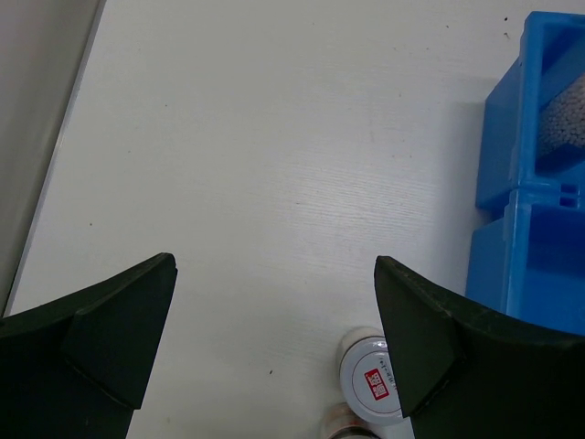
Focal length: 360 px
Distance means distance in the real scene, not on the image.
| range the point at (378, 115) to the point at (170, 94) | 251 mm. |
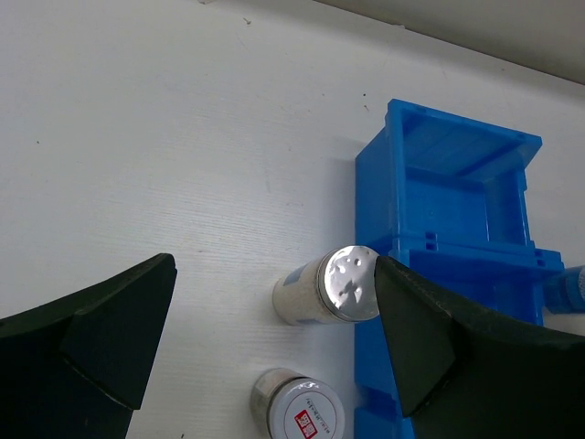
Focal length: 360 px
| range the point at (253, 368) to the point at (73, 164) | 285 mm. |
